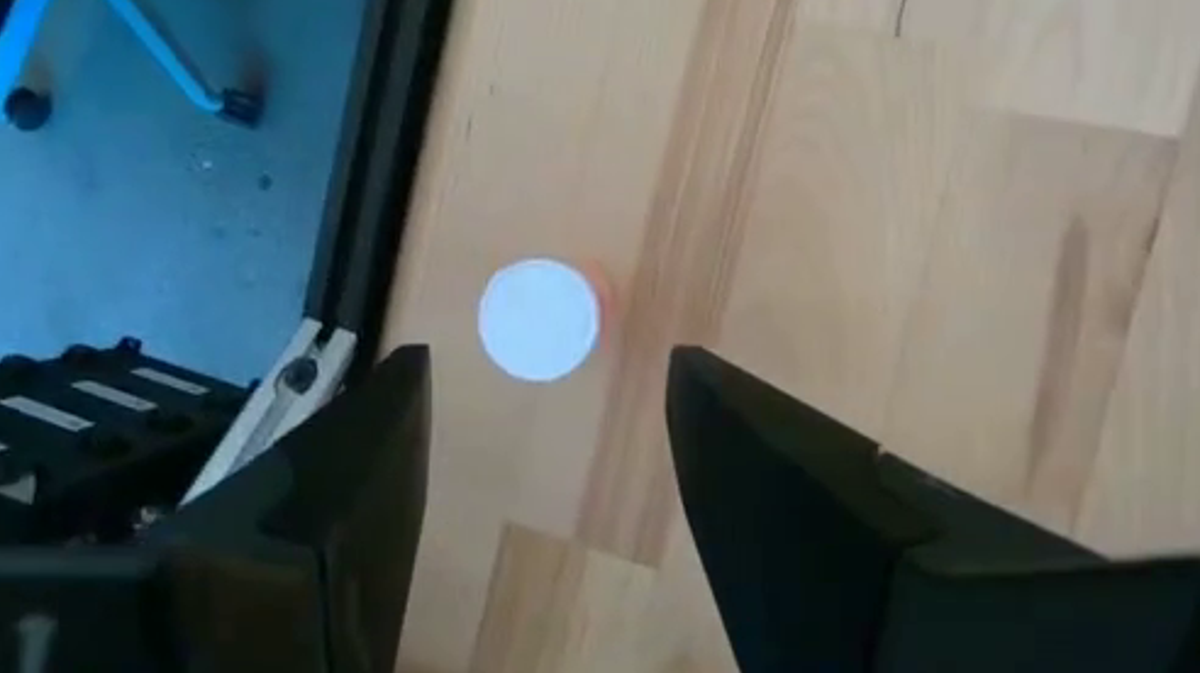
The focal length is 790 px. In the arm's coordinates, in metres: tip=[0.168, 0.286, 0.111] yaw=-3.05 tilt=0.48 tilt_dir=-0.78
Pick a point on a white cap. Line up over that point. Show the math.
White cap: at (540, 310)
Where the gripper would land: (664, 300)
Offset right in the image ≈ -0.020 m
Offset up in the image ≈ 0.002 m
Image right, in the arm's axes = (cos(yaw), sin(yaw)) = (cos(-3.05), sin(-3.05)) = (-0.996, -0.091)
Image up, in the arm's axes = (-sin(yaw), cos(yaw)) = (0.091, -0.996)
Move = offset right · image right + offset up · image up = -0.020 · (-0.996, -0.091) + 0.002 · (0.091, -0.996) = (0.020, 0.000) m
Goal = tip + move = (0.168, 0.286) + (0.020, 0.000) = (0.188, 0.286) m
Distance to move = √(0.020² + 0.000²) = 0.02000 m
Lined up before moving (within 0.02 m)? 0.02000 ≥ 0.02, so no
